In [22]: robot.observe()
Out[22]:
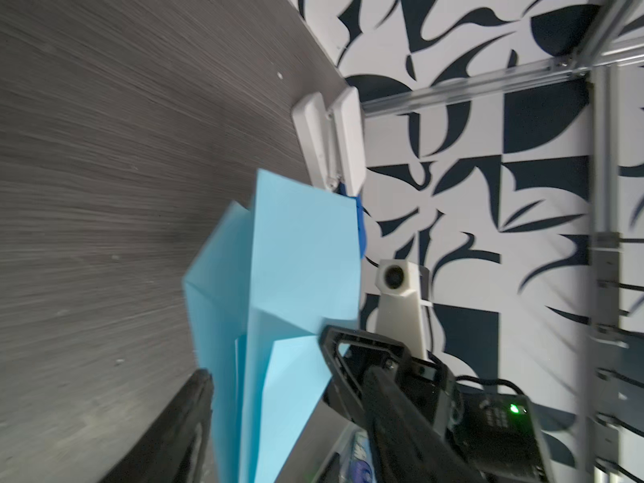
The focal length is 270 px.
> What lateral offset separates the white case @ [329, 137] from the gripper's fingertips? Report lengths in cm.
right 7 cm
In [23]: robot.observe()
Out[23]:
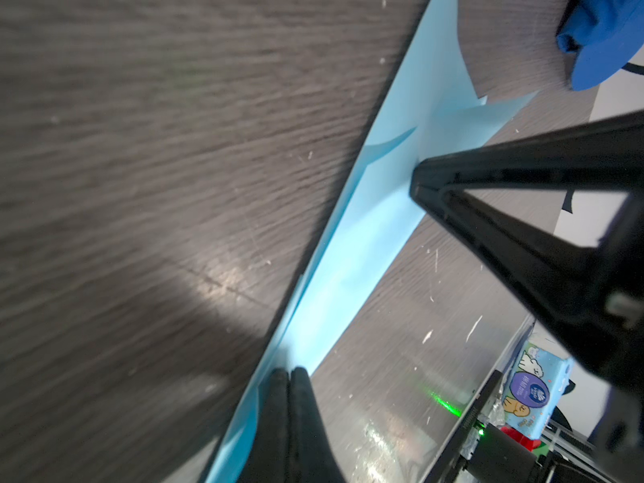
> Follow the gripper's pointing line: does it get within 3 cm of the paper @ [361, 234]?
no
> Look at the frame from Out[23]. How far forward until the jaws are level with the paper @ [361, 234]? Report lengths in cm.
approximately 3 cm
